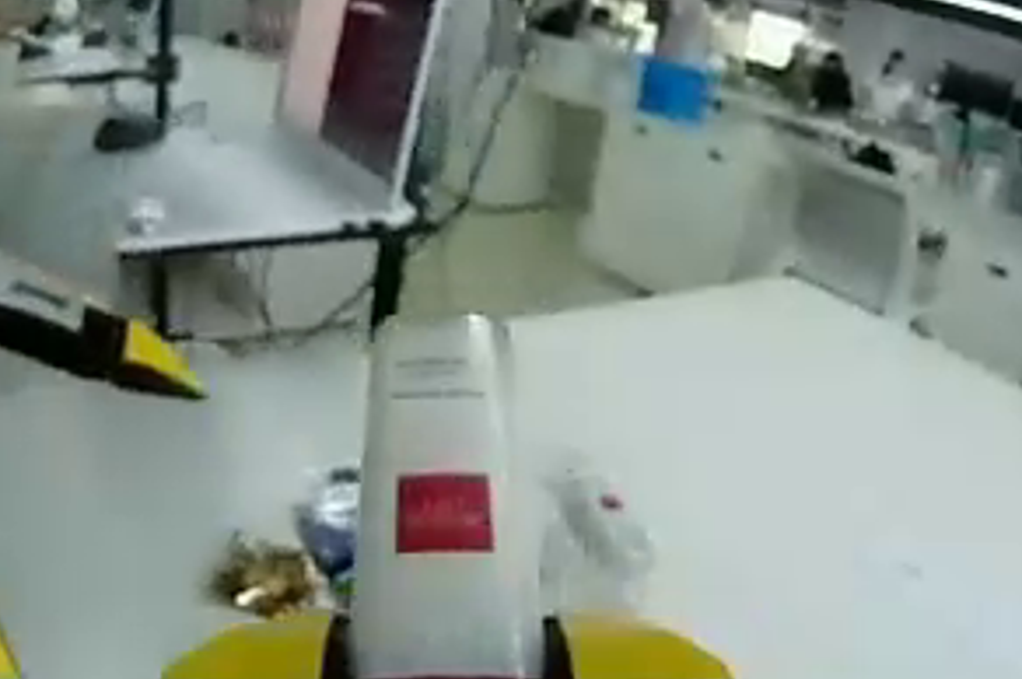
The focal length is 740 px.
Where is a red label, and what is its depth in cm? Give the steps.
Pixel: (442, 505)
Edge pixels: (397, 514), (491, 514)
Apparent size = 491 - 397 = 94 px
Real size ≈ 1.5 cm
Depth = focal length × real size / apparent size = 740 × 1.5 / 94 = 11.8 cm
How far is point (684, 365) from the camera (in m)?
0.767
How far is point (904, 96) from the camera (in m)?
4.519
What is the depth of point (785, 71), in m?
4.874
